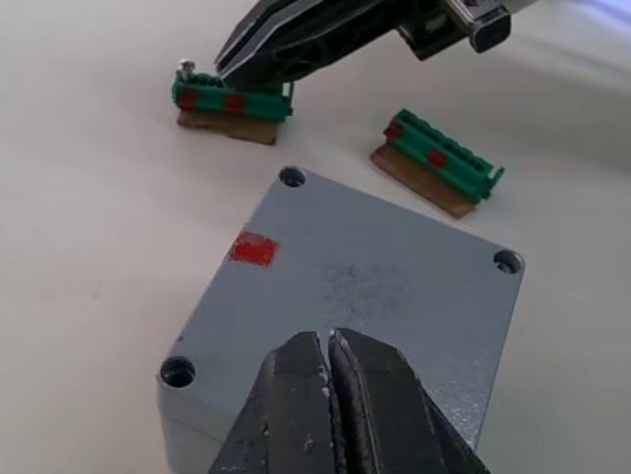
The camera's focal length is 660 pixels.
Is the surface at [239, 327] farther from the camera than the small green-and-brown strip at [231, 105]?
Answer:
Nope.
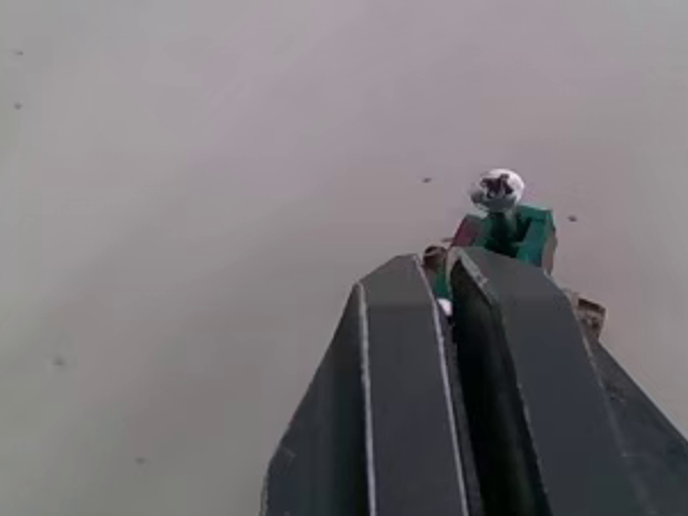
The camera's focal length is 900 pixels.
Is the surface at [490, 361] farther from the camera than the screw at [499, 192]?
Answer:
Nope.
